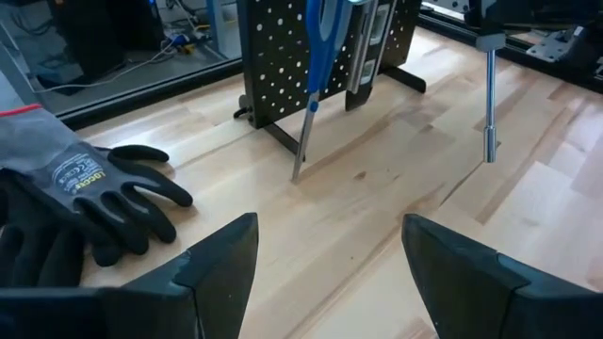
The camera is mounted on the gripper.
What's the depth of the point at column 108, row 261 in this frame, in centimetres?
about 24.1 cm
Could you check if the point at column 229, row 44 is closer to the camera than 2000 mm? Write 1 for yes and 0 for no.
0
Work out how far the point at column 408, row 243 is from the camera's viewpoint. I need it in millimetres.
about 101 mm
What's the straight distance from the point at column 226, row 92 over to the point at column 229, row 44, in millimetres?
about 2236 mm
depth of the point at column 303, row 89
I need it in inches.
about 14.9 in
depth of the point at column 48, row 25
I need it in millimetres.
about 1811 mm
